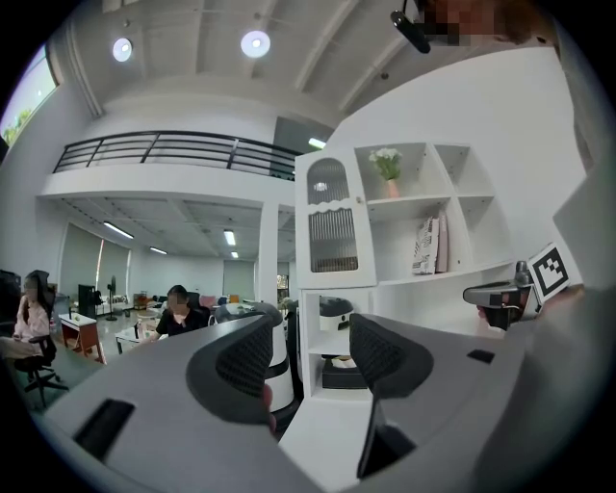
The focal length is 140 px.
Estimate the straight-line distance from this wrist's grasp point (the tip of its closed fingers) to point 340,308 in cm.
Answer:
132.7

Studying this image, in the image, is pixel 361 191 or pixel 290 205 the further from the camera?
pixel 290 205

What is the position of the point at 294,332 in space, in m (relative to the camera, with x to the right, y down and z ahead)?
(-0.154, 0.886, 1.310)

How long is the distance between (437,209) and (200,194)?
2.38 m

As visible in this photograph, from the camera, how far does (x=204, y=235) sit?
3346mm

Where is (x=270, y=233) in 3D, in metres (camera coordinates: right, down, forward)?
(-0.522, -0.141, 1.925)

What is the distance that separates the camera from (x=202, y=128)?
189.5cm

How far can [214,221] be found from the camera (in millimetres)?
2916

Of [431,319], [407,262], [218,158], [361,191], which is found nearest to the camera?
[361,191]

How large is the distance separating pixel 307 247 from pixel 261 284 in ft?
4.61

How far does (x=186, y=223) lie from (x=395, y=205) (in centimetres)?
362.9

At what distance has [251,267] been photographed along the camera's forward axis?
19.486ft

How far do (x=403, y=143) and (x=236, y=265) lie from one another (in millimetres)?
6364

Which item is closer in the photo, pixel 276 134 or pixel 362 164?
pixel 362 164

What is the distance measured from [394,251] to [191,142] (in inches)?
125.96

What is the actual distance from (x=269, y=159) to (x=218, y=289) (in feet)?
16.94

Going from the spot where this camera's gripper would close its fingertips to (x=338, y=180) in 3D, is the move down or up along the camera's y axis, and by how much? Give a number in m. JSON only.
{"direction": "up", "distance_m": 0.330}

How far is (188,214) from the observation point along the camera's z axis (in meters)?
2.31

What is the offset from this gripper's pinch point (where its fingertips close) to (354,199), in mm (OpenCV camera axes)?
(172, -229, 442)

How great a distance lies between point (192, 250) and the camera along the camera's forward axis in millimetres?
4573

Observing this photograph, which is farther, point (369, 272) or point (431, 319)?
point (431, 319)

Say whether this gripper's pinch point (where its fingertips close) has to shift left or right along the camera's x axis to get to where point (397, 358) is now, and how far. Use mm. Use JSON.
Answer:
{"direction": "right", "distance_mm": 28}

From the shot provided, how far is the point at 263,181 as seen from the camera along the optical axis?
201.1 centimetres

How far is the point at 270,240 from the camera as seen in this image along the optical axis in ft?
6.25

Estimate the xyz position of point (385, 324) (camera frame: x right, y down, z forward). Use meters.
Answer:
(0.040, 0.043, 0.066)

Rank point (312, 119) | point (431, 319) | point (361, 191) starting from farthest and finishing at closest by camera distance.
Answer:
point (312, 119), point (431, 319), point (361, 191)

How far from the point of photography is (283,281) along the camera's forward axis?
5877 millimetres
